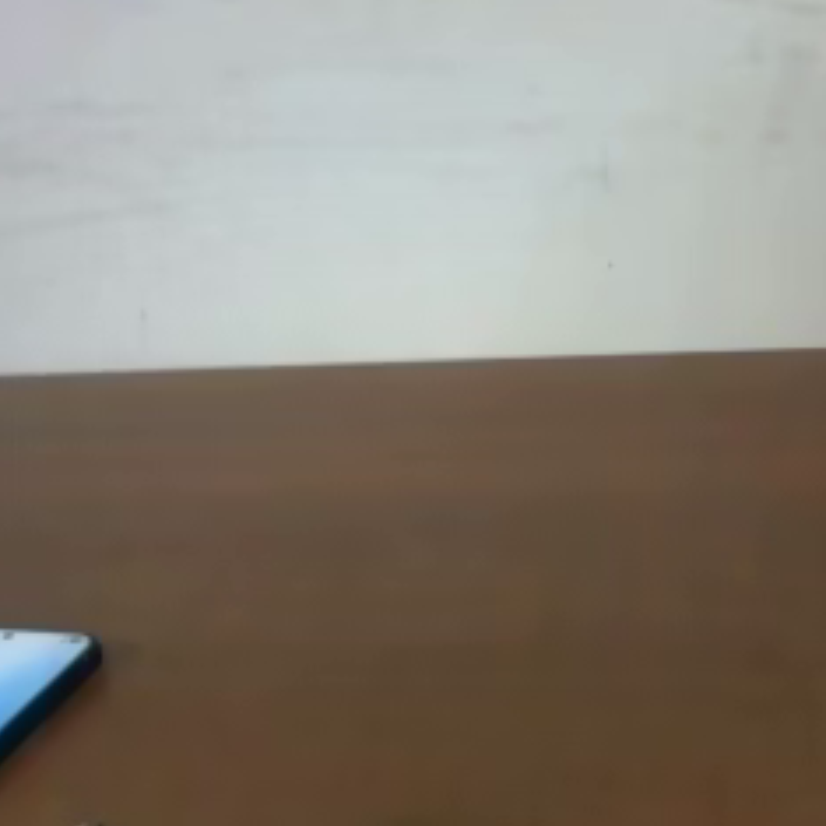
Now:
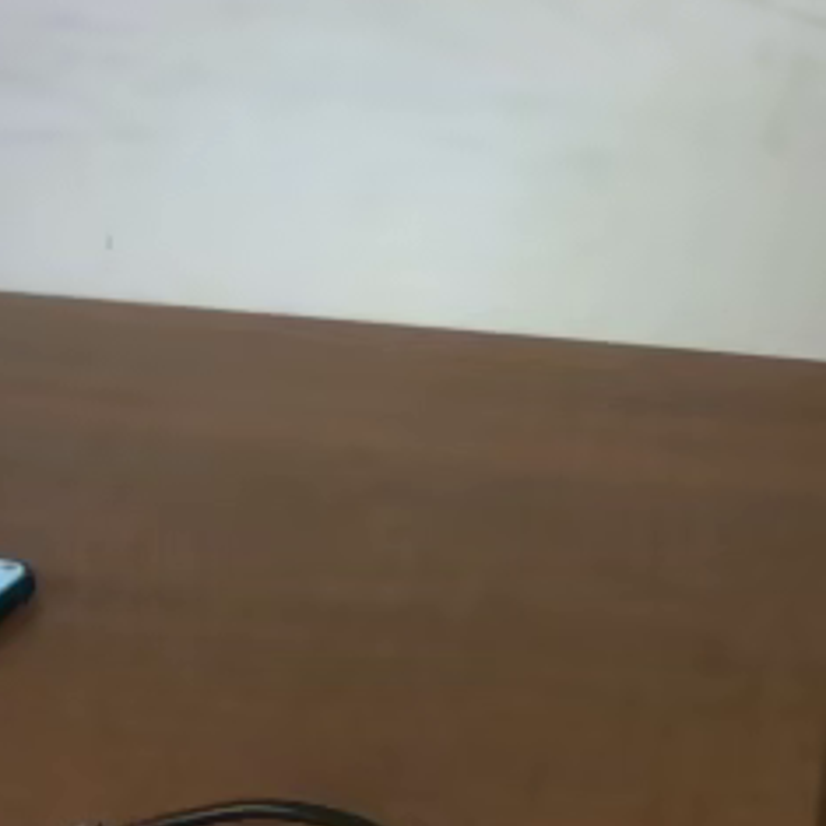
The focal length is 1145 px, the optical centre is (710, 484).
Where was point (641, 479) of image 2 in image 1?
[679, 486]
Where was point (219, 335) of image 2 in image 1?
[256, 392]
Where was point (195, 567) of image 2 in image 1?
[251, 621]
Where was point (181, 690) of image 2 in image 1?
[248, 742]
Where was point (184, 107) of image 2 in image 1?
[197, 174]
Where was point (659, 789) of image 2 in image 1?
[721, 792]
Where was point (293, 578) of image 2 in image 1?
[346, 621]
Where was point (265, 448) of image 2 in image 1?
[309, 497]
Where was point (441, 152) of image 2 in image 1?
[449, 187]
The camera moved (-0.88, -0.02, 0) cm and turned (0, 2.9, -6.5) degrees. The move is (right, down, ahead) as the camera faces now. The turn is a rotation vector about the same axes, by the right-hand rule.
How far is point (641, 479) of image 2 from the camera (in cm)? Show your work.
Same point in image 1: (679, 486)
Lens distortion: small
Without the rotation = (679, 486) rotated by (0, -2.9, 6.5) degrees = (621, 479)
Parallax in x = 621 - 641 = -20 px
Pixels from centre = 621 - 710 = -89 px
Depth = (focal length · move right - pixels from centre · move ahead) / parallax = (1145 · (-0.88) - (-89) · 0) / (-20) = (-1007.6 - 0) / (-20) = -1007.6 / (-20) = 50.4 cm
